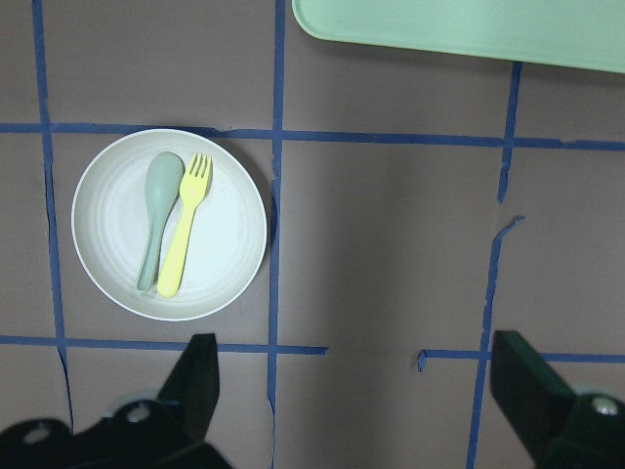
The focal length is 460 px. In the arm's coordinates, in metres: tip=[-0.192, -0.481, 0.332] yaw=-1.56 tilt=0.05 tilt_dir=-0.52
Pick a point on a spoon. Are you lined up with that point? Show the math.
Spoon: pixel (163, 176)
Where the gripper would land: (331, 217)
Error right in the image ≈ -0.170 m
Error up in the image ≈ 0.047 m
Image right, in the arm's axes = (cos(yaw), sin(yaw)) = (cos(-1.56), sin(-1.56)) = (0.011, -1.000)
Image up, in the arm's axes = (-sin(yaw), cos(yaw)) = (1.000, 0.011)
Move = error right * image right + error up * image up = -0.170 * (0.011, -1.000) + 0.047 * (1.000, 0.011) = (0.045, 0.171) m
Target = tip + move = (-0.192, -0.481) + (0.045, 0.171) = (-0.147, -0.310) m
Distance to move = sqrt(0.045^2 + 0.171^2) = 0.177 m
Lined up (within 0.02 m)? 0.177 >= 0.02, so no
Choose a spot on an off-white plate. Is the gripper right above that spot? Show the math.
Off-white plate: pixel (109, 215)
Where the gripper would land: (331, 217)
Error right in the image ≈ -0.233 m
Error up in the image ≈ 0.008 m
Image right, in the arm's axes = (cos(yaw), sin(yaw)) = (cos(-1.56), sin(-1.56)) = (0.011, -1.000)
Image up, in the arm's axes = (-sin(yaw), cos(yaw)) = (1.000, 0.011)
Move = error right * image right + error up * image up = -0.233 * (0.011, -1.000) + 0.008 * (1.000, 0.011) = (0.005, 0.233) m
Target = tip + move = (-0.192, -0.481) + (0.005, 0.233) = (-0.187, -0.248) m
Distance to move = sqrt(0.005^2 + 0.233^2) = 0.233 m
Lined up (within 0.02 m)? 0.233 >= 0.02, so no
